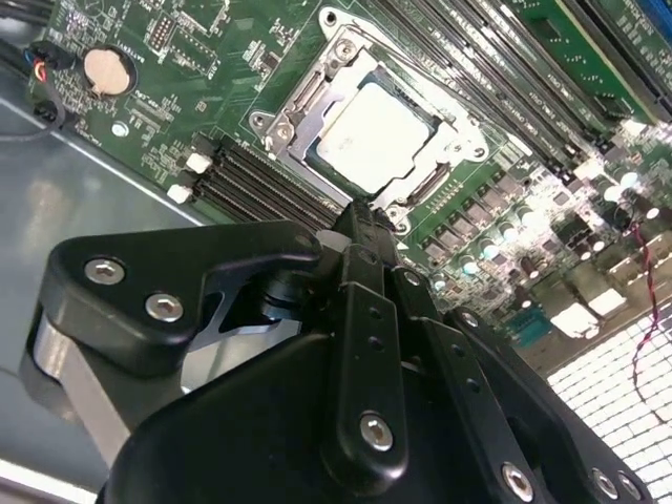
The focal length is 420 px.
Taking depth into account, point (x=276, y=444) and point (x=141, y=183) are eight inches apart.
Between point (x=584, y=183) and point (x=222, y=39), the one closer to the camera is point (x=222, y=39).
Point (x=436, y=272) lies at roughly ten inches from the camera.
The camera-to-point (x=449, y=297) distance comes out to ten inches.
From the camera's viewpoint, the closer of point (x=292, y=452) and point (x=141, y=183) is point (x=292, y=452).
